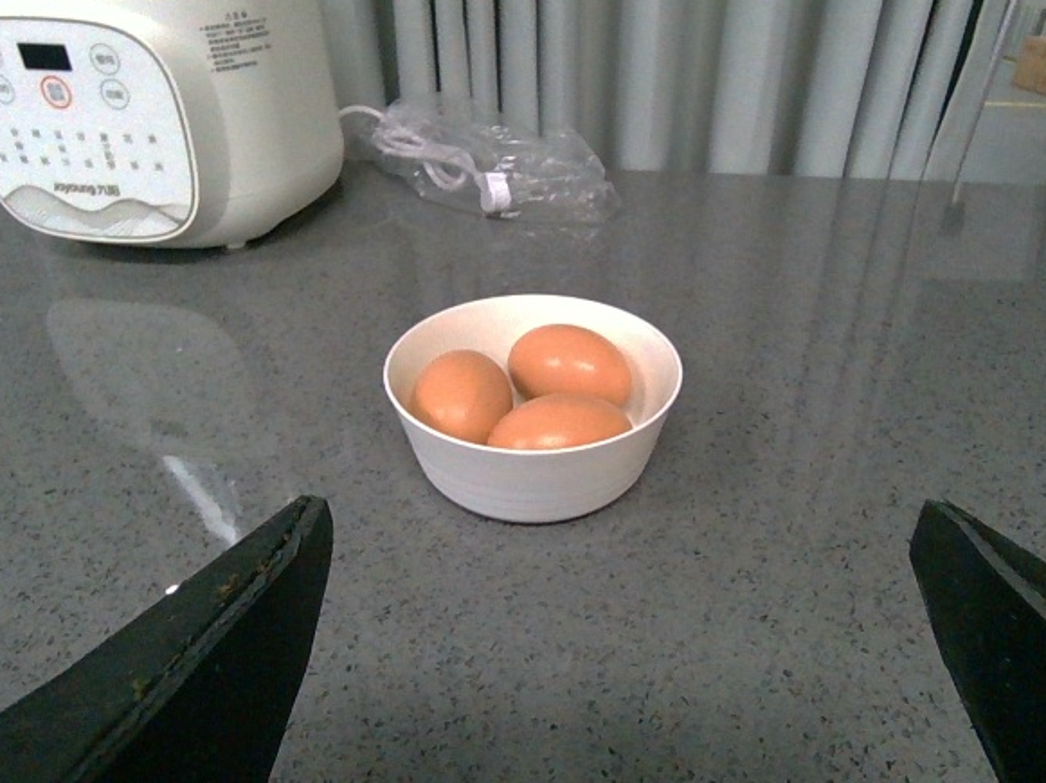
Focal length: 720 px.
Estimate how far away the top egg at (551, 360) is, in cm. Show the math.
Physical span ≈ 5.3 cm
Opposite edges: (508, 357), (628, 367)
Apparent span = sqrt((628 - 508)^2 + (367 - 357)^2) = 120 px
Distance = focal length * physical span / apparent span = 720 * 5.3 / 120 = 31.8 cm
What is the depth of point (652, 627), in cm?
23.5
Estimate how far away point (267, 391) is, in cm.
35.3
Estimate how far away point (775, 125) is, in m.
0.678
